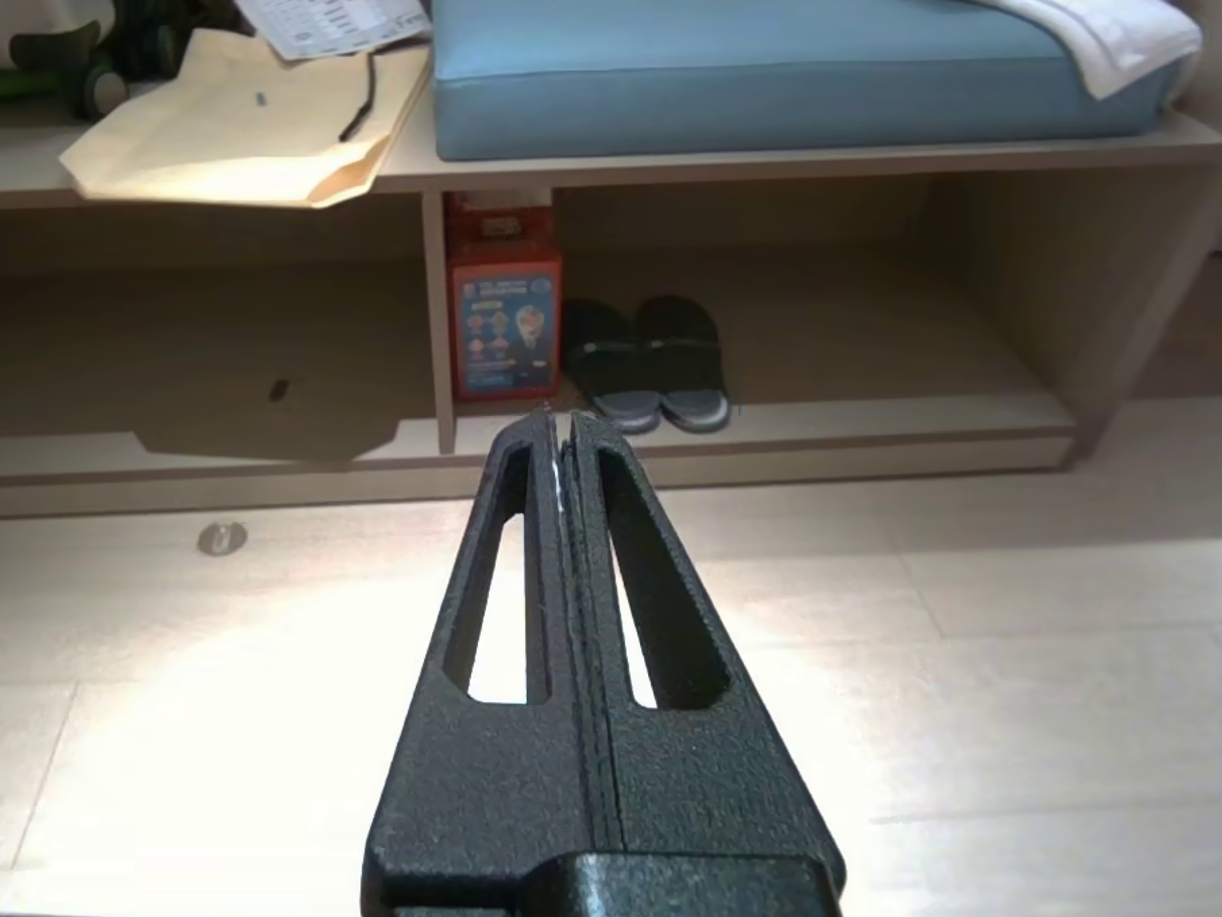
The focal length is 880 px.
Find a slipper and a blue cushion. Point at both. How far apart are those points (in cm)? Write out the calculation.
Slipper: at (674, 323), depth ~ 122.0 cm
Blue cushion: at (770, 66), depth ~ 81.5 cm
Difference in the image plane ~ 16.8 cm
Depth difference = 122.0 - 81.5 = 40.5 cm
Straight-line distance = sqrt(difference in the image plane**2 + depth difference**2) = sqrt(16.8**2 + 40.5**2) = 43.8 cm
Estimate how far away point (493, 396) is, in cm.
113.7
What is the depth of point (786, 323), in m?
1.27
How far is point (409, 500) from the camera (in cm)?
111.4
